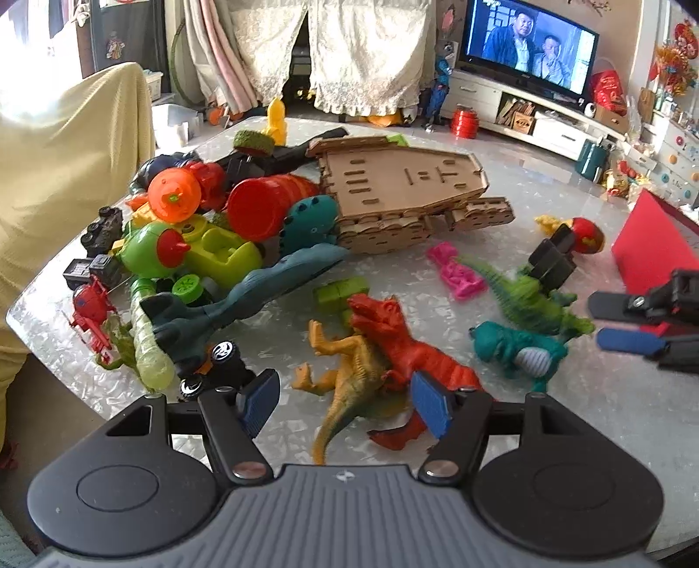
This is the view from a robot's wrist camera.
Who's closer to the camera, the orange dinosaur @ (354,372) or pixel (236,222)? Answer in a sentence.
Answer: Between the orange dinosaur @ (354,372) and pixel (236,222), the one more in the foreground is the orange dinosaur @ (354,372).
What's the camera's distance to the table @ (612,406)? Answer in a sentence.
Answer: Measured from the camera, the table @ (612,406) is 18.7 centimetres away.
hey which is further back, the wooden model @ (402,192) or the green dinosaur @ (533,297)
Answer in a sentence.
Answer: Between the green dinosaur @ (533,297) and the wooden model @ (402,192), the one that lies farther from the camera is the wooden model.
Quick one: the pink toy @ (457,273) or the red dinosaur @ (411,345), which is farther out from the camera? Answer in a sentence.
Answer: In terms of distance to the camera, between the red dinosaur @ (411,345) and the pink toy @ (457,273) the larger belongs to the pink toy.
